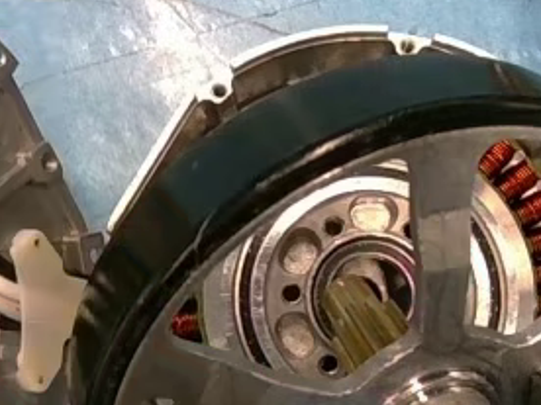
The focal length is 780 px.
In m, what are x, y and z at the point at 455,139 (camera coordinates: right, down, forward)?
(0.019, -0.006, 0.080)

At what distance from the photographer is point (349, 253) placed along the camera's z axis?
0.383 ft

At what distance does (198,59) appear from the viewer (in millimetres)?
165

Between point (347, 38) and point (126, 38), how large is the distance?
0.176ft

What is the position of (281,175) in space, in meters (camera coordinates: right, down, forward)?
(0.001, -0.002, 0.077)

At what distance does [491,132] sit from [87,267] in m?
0.07

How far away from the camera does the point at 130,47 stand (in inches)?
6.53

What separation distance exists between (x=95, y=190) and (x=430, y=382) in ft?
0.30

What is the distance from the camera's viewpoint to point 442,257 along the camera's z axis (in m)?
0.09

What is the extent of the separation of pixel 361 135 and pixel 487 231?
45 millimetres

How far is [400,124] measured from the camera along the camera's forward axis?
0.08 m

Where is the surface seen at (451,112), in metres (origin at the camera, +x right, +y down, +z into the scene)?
(0.018, -0.009, 0.078)

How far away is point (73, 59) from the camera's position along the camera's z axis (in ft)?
0.54

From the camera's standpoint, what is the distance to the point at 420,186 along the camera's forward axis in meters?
0.08

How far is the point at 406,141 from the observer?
0.256 feet

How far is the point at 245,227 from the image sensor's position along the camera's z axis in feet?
0.26
